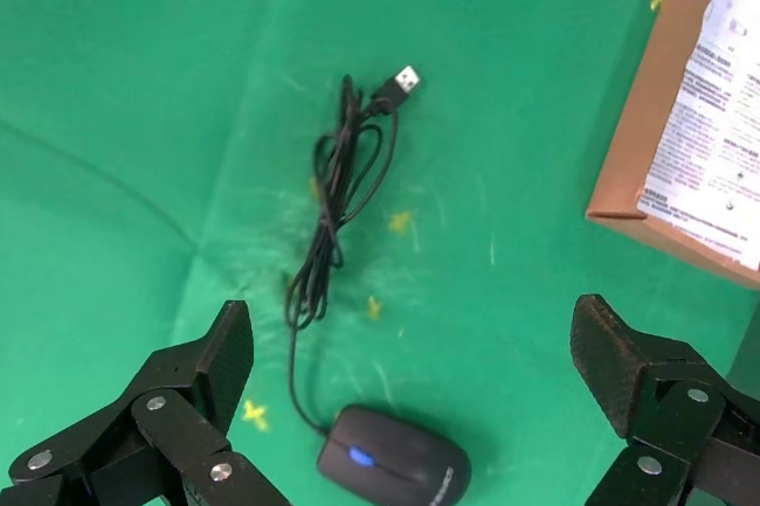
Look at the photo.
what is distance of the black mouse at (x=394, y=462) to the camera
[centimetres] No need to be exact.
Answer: ~33 centimetres
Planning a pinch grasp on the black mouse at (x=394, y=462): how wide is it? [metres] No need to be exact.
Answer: ~0.06 metres
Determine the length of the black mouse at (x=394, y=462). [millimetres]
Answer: ~101 millimetres
